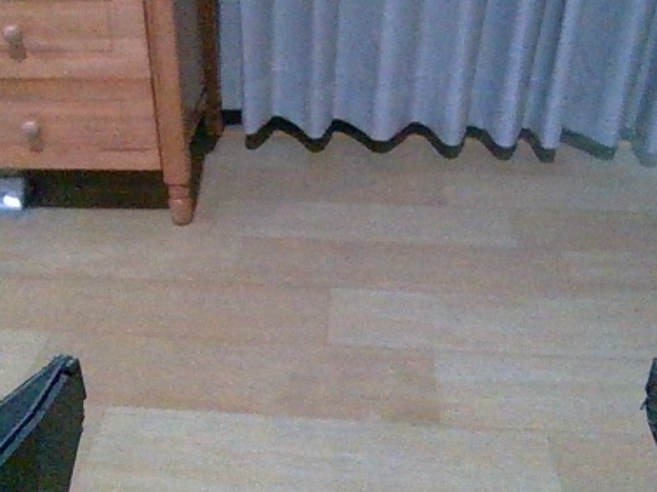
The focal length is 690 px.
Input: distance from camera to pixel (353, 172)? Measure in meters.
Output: 1.315
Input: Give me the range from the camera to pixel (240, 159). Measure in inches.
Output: 52.8
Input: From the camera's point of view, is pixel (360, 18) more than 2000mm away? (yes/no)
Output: No.
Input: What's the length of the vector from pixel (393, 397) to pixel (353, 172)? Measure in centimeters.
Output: 56.9
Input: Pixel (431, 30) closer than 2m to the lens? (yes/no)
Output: Yes.
